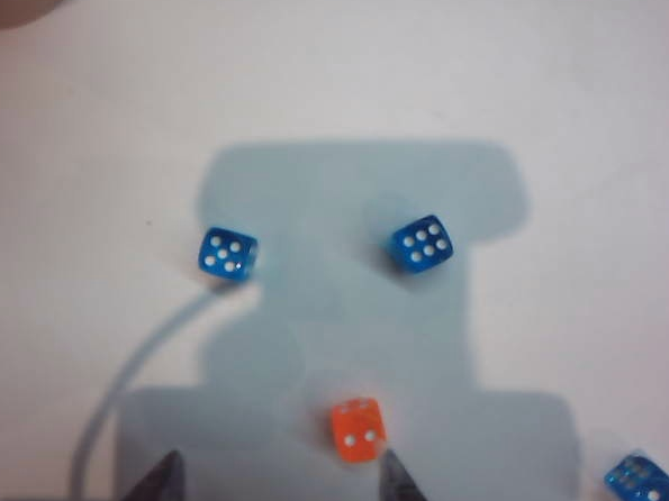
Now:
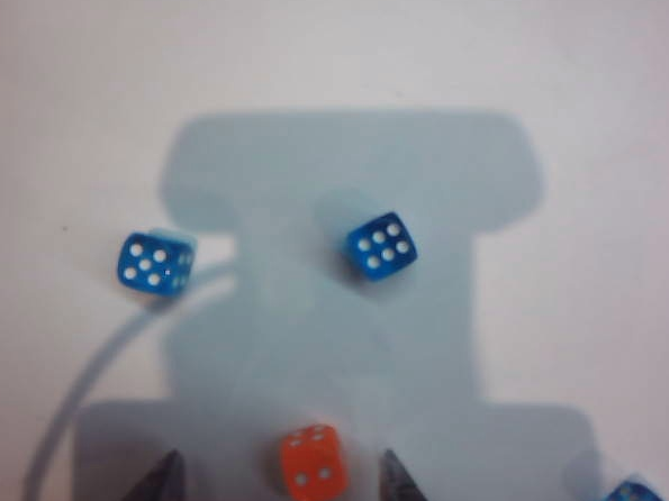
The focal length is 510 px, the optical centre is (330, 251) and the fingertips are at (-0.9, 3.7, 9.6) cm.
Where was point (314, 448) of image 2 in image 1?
[360, 415]
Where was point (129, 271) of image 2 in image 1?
[209, 259]
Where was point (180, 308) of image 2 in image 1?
[245, 294]
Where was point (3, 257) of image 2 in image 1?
[95, 246]
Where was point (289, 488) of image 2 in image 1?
[339, 446]
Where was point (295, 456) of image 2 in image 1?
[344, 421]
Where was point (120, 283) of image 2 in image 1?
[200, 269]
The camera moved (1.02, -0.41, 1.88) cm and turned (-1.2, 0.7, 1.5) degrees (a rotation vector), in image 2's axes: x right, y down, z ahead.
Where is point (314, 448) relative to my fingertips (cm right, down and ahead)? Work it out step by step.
In image 1: (360, 415)
Lens distortion: small
Corrected for the turn = (360, 415) rotated by (1.2, -0.7, -1.5) degrees = (358, 402)
Disparity in y = 402 − 448 = -46 px
Pixels from centre = 402 − 251 = 151 px
Depth = (focal length × move down − pixels from centre × move ahead) / disparity = (510 × (-0.41) − 151 × 1.88) / (-46) = (-209.1 − 283.88) / (-46) = -492.98 / (-46) = 10.7 cm
Right of the camera = (x − centre x) × depth / focal length = (314 − 330) × 10.7 / 510 = -0.3 cm
Down from the camera = (y − centre y) × depth / focal length = (448 − 251) × 10.7 / 510 = 4.1 cm
From the fingertips = (right, down, depth) − fingertips = (-0.3, 4.1, 10.7) − (-0.9, 3.7, 9.6) = (0.6, 0.4, 1.1) cm
Between the fingers? maybe
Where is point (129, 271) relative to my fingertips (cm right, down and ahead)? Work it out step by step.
In image 1: (209, 259)
Lens distortion: small
Corrected for the turn = (209, 259) rotated by (1.2, -0.7, -1.5) degrees = (203, 252)
Disparity in x = 203 − 129 = 74 px
Pixels from centre = 203 − 330 = -127 px
Depth = (focal length × move right − pixels from centre × move ahead) / disparity = (510 × 1.02 − (-127) × 1.88) / 74 = (520.2 − (-238.76)) / 74 = 758.96 / 74 = 10.3 cm
Right of the camera = (x − centre x) × depth / focal length = (129 − 330) × 10.3 / 510 = -4.1 cm
Down from the camera = (y − centre y) × depth / focal length = (271 − 251) × 10.3 / 510 = 0.4 cm
From the fingertips = (right, down, depth) − fingertips = (-4.1, 0.4, 10.3) − (-0.9, 3.7, 9.6) = (-3.2, -3.3, 0.7) cm
Between the fingers? no
